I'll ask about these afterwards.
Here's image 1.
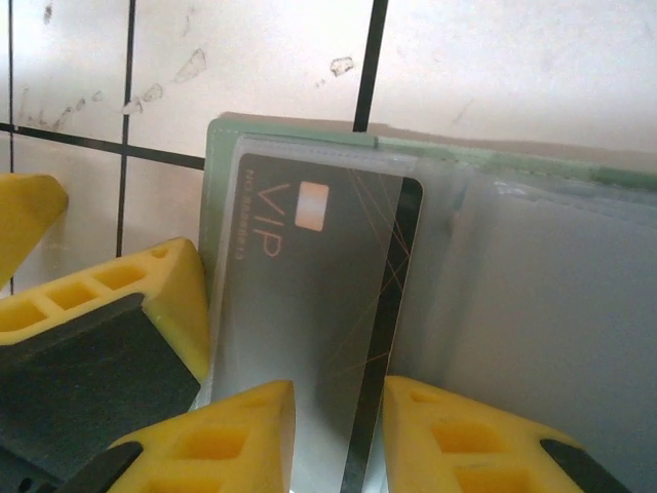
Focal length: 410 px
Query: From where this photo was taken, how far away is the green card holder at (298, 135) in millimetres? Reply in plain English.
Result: The green card holder at (298, 135) has a depth from the camera of 109 millimeters.
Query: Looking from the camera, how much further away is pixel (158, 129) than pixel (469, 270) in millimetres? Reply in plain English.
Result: The depth offset of pixel (158, 129) relative to pixel (469, 270) is 53 millimeters.
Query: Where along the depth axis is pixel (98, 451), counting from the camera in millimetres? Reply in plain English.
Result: In this image, the depth of pixel (98, 451) is roughly 89 millimeters.
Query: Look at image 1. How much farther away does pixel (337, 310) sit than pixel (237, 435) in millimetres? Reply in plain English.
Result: The front-to-back separation from pixel (237, 435) back to pixel (337, 310) is 34 millimeters.
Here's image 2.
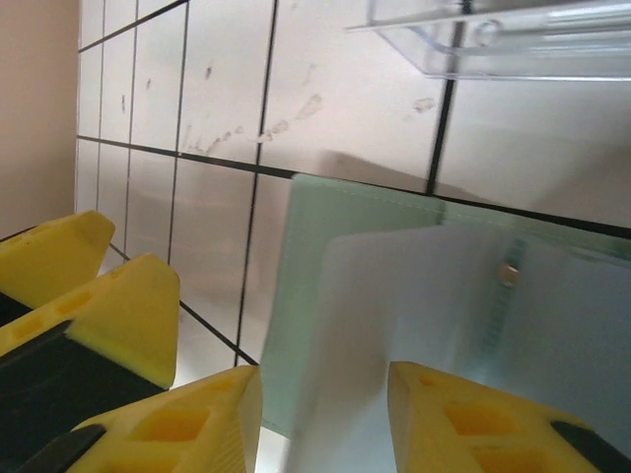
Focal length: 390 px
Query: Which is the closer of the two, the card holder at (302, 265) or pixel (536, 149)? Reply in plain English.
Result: Of pixel (536, 149) and the card holder at (302, 265), the one nearer the lens is pixel (536, 149).
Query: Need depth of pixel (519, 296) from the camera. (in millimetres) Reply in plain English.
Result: The photo places pixel (519, 296) at a depth of 106 millimeters.
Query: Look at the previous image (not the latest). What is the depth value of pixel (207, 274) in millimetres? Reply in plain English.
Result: The distance from the camera to pixel (207, 274) is 130 millimeters.
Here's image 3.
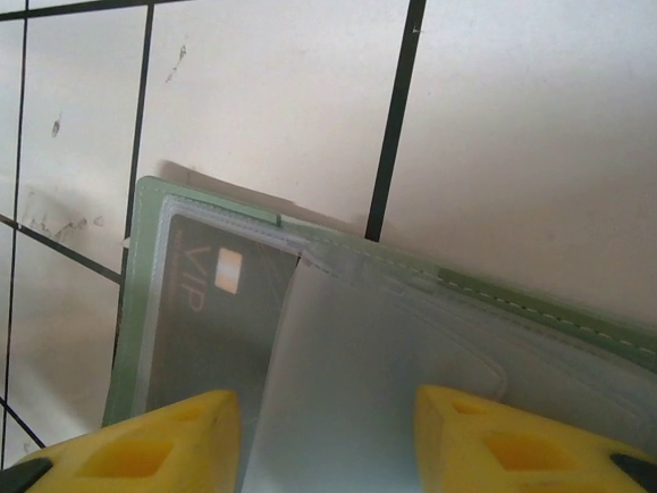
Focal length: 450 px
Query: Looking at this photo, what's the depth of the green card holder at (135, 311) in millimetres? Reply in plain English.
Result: The photo places the green card holder at (135, 311) at a depth of 148 millimeters.
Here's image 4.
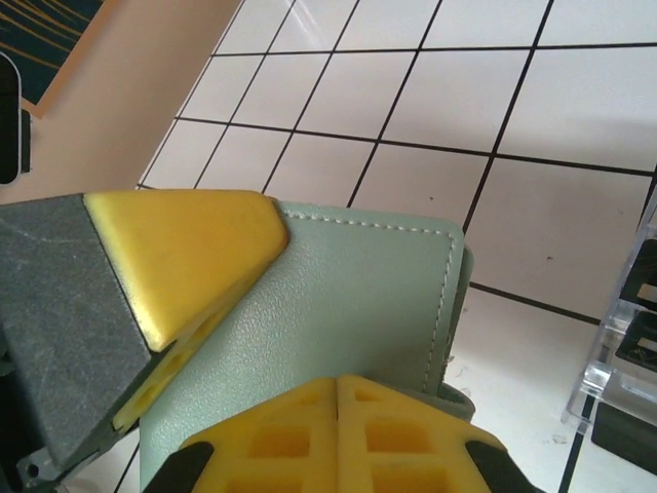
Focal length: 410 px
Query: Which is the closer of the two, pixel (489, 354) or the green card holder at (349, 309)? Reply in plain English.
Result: Comparing pixel (489, 354) with the green card holder at (349, 309), the nearer to the camera is the green card holder at (349, 309).
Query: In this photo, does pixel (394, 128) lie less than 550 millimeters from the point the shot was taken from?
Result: Yep
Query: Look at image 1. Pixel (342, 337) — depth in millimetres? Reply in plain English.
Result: From the lens, pixel (342, 337) is about 104 millimeters away.
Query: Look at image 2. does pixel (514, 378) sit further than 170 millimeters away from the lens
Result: Nope
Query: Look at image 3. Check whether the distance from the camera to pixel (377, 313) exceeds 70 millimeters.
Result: Yep
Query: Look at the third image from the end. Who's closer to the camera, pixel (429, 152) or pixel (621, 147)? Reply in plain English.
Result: In the depth comparison of pixel (429, 152) and pixel (621, 147), the closer one is pixel (621, 147).
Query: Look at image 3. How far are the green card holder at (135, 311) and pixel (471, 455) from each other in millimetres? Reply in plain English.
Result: From the green card holder at (135, 311) to pixel (471, 455) it is 120 millimeters.
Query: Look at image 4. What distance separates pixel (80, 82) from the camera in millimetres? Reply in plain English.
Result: Pixel (80, 82) is at a depth of 488 millimeters.
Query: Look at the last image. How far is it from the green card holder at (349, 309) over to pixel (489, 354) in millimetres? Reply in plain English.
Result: Between the green card holder at (349, 309) and pixel (489, 354), the distance is 195 millimeters.
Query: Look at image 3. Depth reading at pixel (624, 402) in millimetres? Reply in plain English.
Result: The depth of pixel (624, 402) is 78 millimeters.
